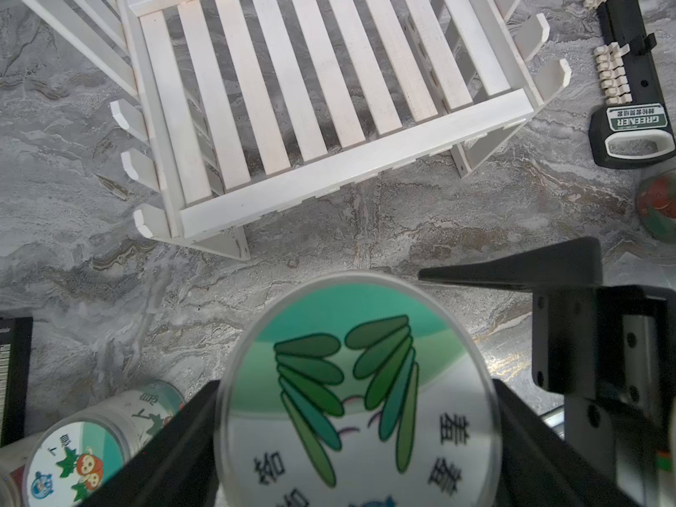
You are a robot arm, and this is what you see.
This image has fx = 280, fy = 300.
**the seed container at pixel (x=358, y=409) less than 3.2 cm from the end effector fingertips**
yes

